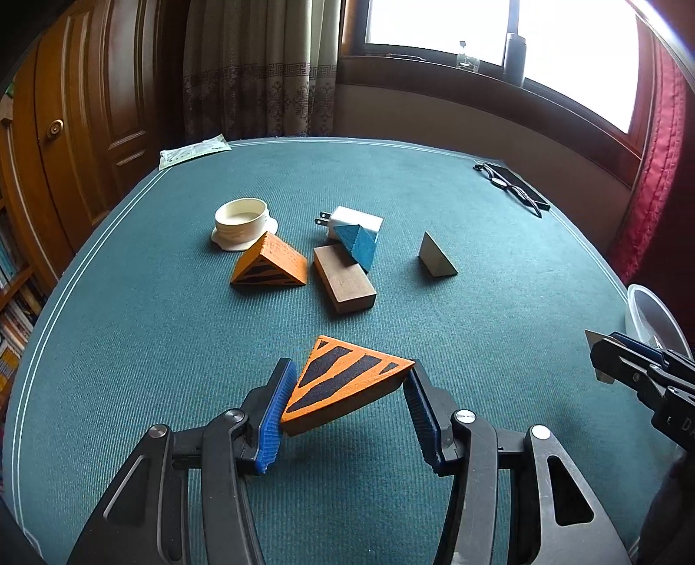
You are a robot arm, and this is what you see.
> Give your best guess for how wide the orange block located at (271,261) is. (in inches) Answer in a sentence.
To fit around the orange block located at (271,261), the fingers should spread 2.1 inches.
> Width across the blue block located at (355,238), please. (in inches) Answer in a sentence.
Width-wise, the blue block located at (355,238) comes in at 1.4 inches.
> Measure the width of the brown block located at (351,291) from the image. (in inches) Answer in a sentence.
The true width of the brown block located at (351,291) is 1.2 inches.
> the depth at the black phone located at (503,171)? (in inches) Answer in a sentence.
The scene depth at the black phone located at (503,171) is 18.0 inches.
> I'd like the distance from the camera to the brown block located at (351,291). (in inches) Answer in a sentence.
Looking through the camera, the brown block located at (351,291) is about 7.0 inches away.
